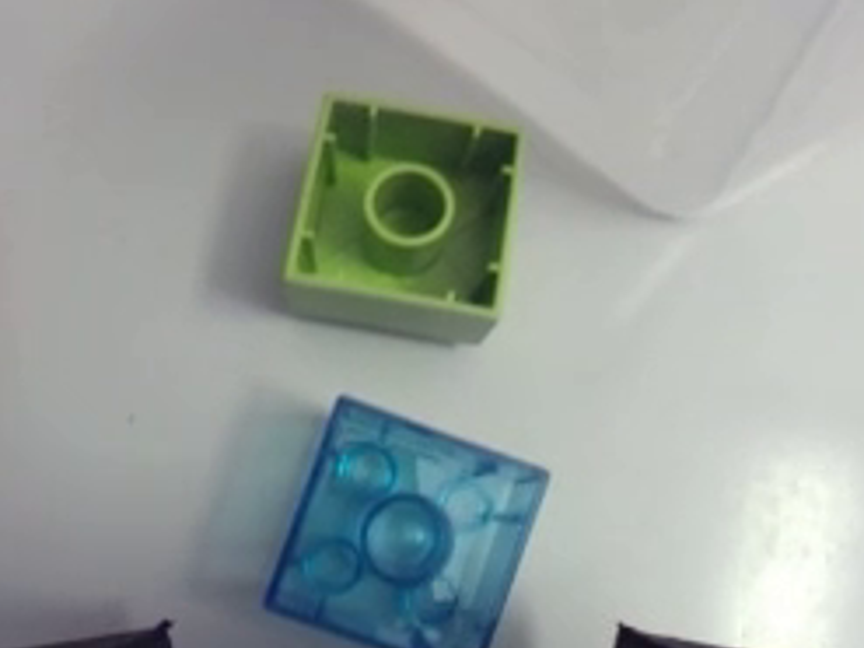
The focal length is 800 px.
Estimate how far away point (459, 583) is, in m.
0.11
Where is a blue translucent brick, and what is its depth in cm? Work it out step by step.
Position in the image: (414, 516)
Endpoints: (302, 501), (513, 578)
Span in the image = √((513 - 302)² + (578 - 501)²) = 225 px
Physical span ≈ 3.1 cm
Depth = focal length × physical span / span in the image = 800 × 3.1 / 225 = 11.0 cm
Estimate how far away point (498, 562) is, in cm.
10.9
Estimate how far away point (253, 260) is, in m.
0.13
